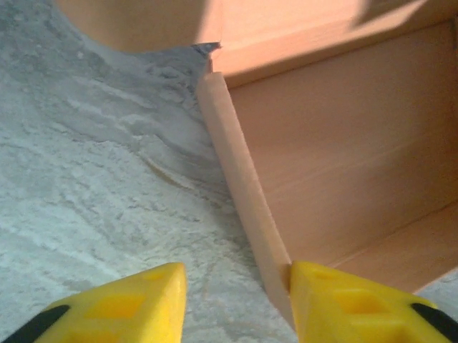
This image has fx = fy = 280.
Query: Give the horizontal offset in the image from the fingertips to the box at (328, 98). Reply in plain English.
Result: The lateral shift required before the jaws line up with the box at (328, 98) is 1.8 in to the right.
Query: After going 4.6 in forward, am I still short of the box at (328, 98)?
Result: nope
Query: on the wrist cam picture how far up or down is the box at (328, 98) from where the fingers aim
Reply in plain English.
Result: In the gripper's frame, the box at (328, 98) sits relative to its pointing line, up or down, at 1.8 in up.
